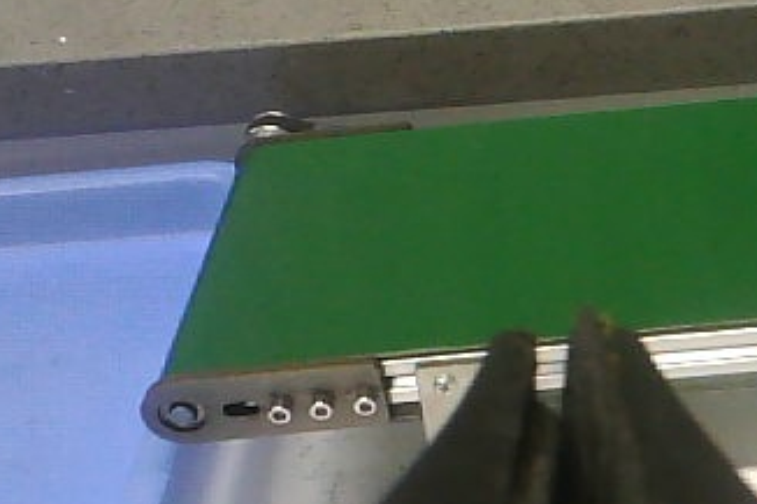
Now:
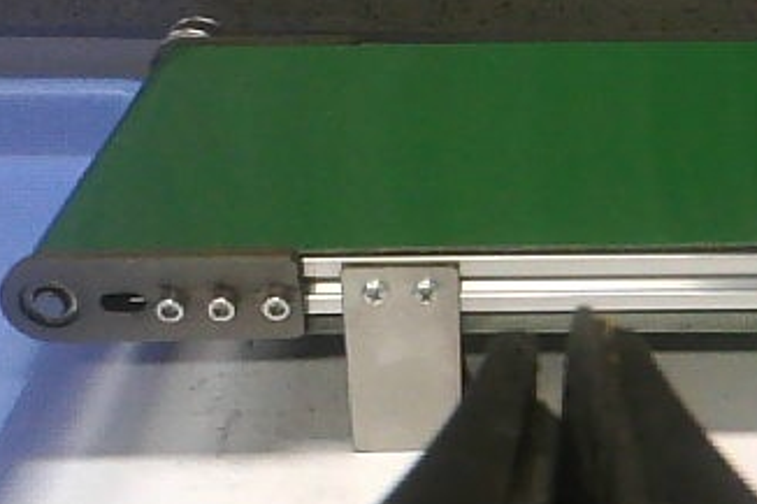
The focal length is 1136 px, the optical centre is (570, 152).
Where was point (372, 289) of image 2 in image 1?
[442, 383]
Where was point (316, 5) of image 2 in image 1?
[372, 86]
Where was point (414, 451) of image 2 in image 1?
hidden
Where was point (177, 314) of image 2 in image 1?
[285, 417]
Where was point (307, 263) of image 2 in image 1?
[387, 365]
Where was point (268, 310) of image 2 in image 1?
[358, 407]
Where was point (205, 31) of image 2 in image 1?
[278, 125]
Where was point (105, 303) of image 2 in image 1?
[226, 410]
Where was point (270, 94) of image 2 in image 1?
[341, 191]
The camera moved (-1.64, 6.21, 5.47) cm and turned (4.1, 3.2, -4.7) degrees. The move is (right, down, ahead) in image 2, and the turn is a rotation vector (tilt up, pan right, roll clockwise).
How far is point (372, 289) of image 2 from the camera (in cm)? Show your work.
Match in image 1: (442, 383)
Lens distortion: small
Without the rotation = (442, 383) rotated by (-4.1, -3.2, 4.7) degrees = (352, 457)
Parallax in y = 457 - 289 = 168 px
Pixels from centre = 457 - 152 = 305 px
Depth = (focal length × move down - pixels from centre × move ahead) / parallax = (1136 × 6.21 - 305 × 5.47) / 168 = (7054.56 - 1668.35) / 168 = 5386.21 / 168 = 32.1 cm
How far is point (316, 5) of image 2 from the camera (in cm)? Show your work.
Match in image 1: (372, 86)
Lens distortion: small
Without the rotation = (372, 86) rotated by (-4.1, -3.2, 4.7) degrees = (309, 148)
Parallax in y = 148 - 5 = 143 px
Pixels from centre = 148 - 152 = -4 px
Depth = (focal length × move down - pixels from centre × move ahead) / parallax = (1136 × 6.21 - (-4) × 5.47) / 143 = (7054.56 - (-21.88)) / 143 = 7076.44 / 143 = 49.5 cm
